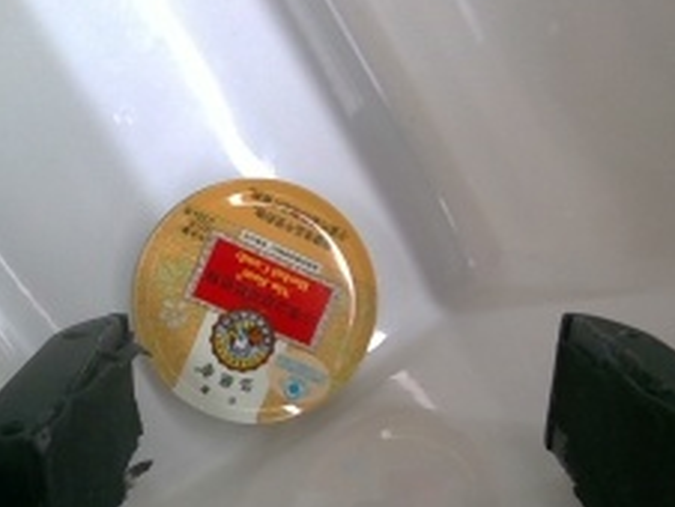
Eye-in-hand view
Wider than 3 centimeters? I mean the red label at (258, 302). Nope.
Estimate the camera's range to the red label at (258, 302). 18.1 centimeters.
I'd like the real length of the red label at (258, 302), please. 3.5 centimeters.
